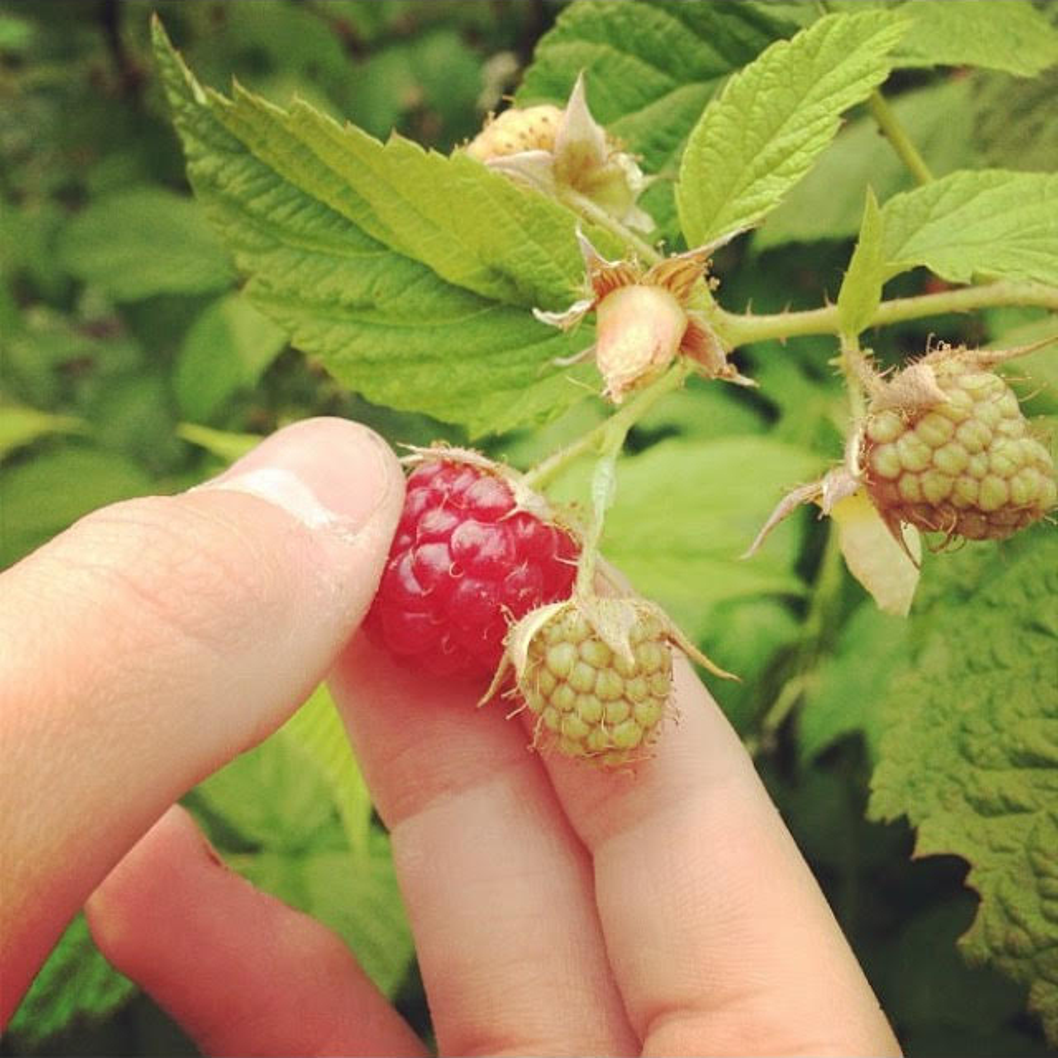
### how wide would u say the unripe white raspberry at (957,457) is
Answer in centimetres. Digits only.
1.6

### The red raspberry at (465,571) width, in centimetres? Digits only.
1.8

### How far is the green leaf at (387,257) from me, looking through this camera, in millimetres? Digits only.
181

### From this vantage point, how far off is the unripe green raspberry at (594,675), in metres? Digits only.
0.163

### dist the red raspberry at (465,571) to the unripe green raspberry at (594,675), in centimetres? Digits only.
1.7

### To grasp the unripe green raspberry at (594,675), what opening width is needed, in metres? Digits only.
0.014

